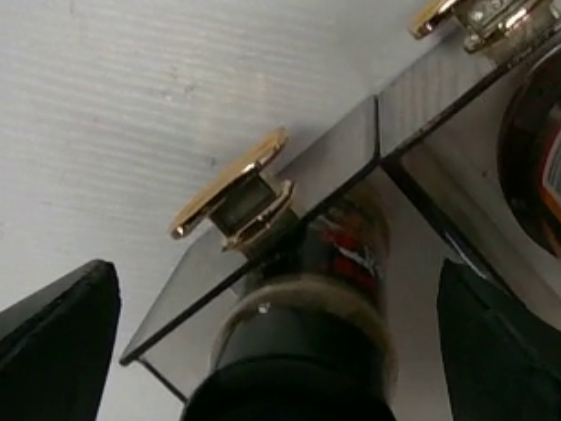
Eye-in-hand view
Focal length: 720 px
### Check: the spot at <450, 293> nearer than 20 centimetres to camera?
yep

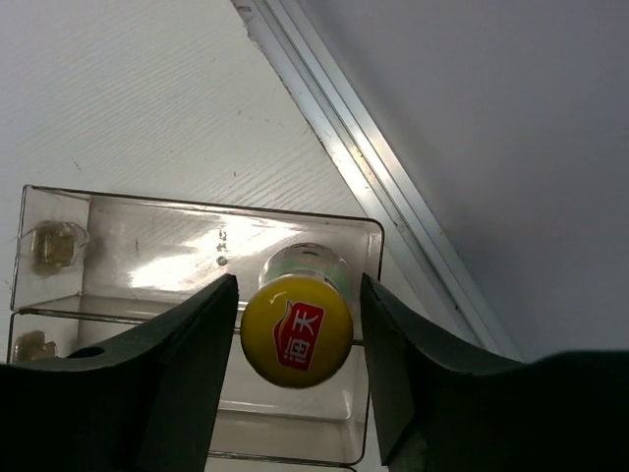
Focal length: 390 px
### Check: the spot at <218, 112> nearer than 69 centimetres to camera?
yep

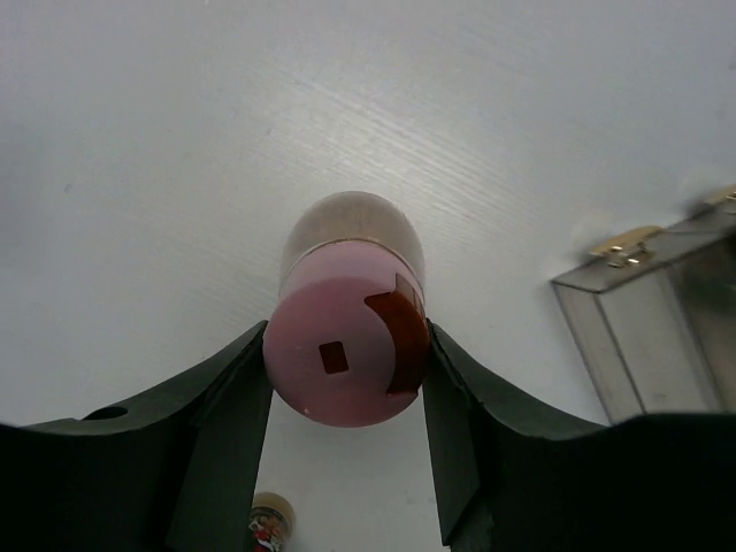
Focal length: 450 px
### Check: the spot at <263, 198> nearer than 40 centimetres to camera?
yep

